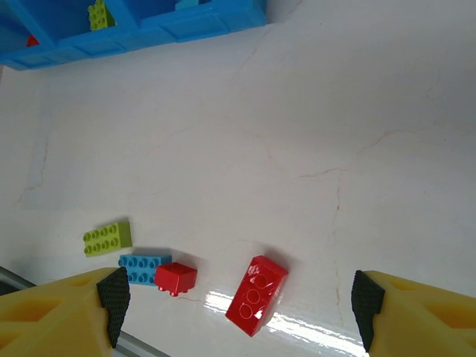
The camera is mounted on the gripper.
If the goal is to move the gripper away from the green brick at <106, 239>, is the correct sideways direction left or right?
right

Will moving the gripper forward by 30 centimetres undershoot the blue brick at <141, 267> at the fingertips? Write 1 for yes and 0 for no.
0

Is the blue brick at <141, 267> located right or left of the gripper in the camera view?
left

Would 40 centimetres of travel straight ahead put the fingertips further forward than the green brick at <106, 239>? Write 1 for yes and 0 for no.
1

